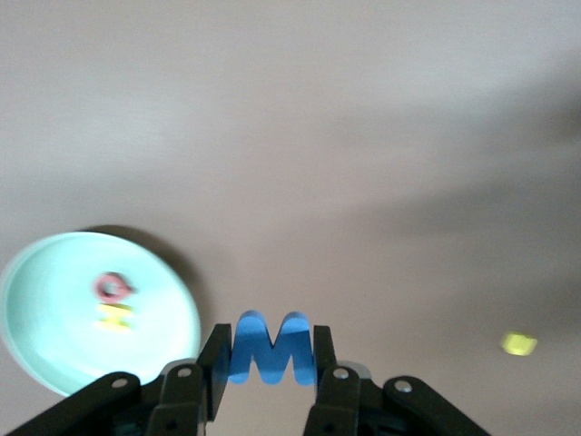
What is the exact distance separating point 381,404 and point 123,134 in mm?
324

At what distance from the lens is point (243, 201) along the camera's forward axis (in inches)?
13.77

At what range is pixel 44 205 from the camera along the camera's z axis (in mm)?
349

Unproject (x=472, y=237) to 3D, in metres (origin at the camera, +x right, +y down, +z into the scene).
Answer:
(0.185, 0.016, 0.361)

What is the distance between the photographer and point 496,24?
0.31m

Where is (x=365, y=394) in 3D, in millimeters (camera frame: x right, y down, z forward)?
(23, 55, 112)

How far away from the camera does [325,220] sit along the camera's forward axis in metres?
0.35

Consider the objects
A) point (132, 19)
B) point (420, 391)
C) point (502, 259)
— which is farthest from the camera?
point (502, 259)

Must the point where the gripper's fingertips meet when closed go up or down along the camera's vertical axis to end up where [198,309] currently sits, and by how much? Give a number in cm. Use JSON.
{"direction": "down", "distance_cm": 3.2}

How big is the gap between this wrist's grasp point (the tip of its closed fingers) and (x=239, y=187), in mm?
210

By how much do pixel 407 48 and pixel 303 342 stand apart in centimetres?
28.1

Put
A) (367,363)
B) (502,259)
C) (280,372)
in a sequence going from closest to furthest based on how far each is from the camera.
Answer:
1. (280,372)
2. (502,259)
3. (367,363)

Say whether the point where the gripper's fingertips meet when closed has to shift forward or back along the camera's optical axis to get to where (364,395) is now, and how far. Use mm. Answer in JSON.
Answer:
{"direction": "back", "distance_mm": 53}

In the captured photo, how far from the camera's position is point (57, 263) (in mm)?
361

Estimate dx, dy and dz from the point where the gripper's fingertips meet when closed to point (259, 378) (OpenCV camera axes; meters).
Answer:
(-0.029, 0.118, 0.240)

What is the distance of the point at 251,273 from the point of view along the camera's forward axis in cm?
37.0

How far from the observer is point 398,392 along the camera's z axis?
0.344 ft

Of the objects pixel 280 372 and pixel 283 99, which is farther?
pixel 283 99

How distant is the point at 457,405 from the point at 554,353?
0.12 metres

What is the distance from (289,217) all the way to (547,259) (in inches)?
10.91

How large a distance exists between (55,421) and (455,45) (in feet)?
1.21

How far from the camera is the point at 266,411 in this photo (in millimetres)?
417

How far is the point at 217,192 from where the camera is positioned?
0.35m

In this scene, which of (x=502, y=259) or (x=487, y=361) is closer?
(x=502, y=259)

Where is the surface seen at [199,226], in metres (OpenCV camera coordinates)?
(-0.095, 0.005, 0.356)

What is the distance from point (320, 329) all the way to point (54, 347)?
1.208 feet

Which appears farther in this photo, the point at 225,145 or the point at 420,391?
the point at 225,145
